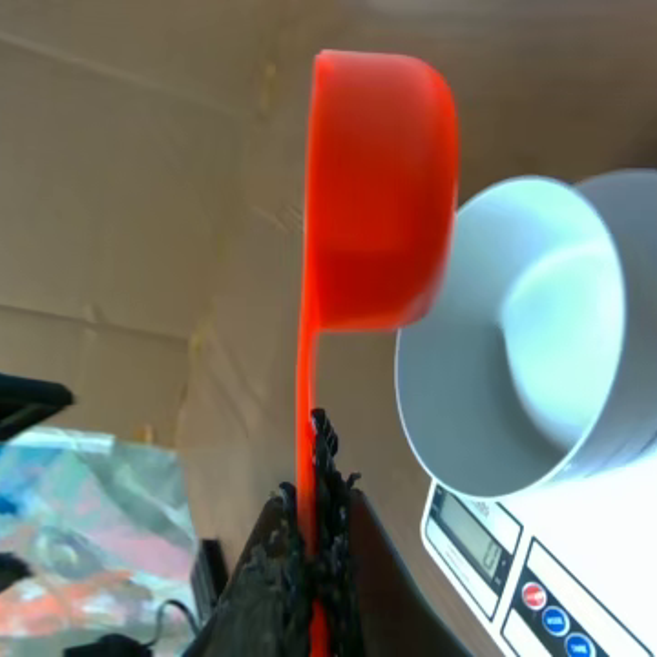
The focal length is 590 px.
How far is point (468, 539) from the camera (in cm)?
30.4
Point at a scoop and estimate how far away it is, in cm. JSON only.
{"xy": [384, 126], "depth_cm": 11.2}
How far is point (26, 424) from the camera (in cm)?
33.2
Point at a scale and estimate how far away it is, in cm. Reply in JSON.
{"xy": [603, 564], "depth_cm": 22.7}
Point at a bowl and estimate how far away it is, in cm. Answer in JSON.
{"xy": [537, 358], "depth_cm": 25.4}
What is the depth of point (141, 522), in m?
1.13
